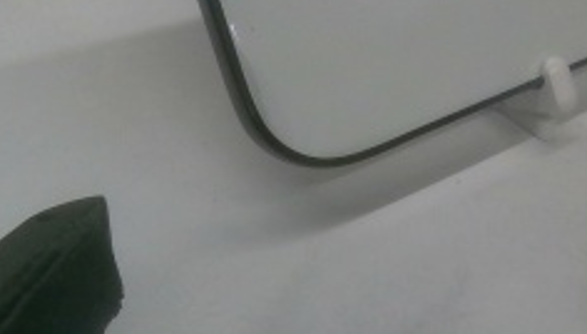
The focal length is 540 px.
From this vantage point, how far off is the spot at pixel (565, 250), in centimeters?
about 19.3 cm
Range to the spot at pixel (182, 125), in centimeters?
about 23.2 cm
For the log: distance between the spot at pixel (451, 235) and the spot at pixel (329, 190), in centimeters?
about 4.8 cm
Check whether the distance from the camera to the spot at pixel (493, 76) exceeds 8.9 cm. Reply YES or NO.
YES
